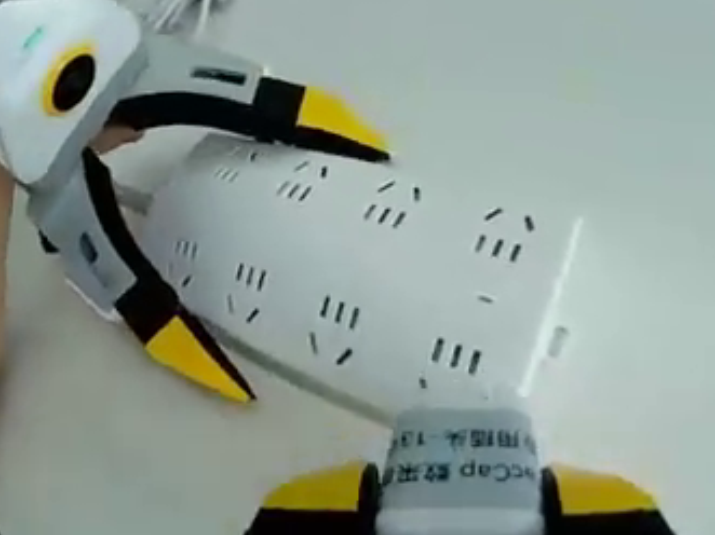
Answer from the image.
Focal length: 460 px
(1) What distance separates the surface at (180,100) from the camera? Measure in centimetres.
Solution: Approximately 19.9 cm.
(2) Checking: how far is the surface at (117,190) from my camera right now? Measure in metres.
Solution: I'd estimate 0.311 m.
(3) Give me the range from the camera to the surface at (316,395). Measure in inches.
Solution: It's about 7.8 in away.
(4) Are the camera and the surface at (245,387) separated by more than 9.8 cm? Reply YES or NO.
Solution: YES
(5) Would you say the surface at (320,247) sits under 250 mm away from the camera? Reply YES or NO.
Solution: YES
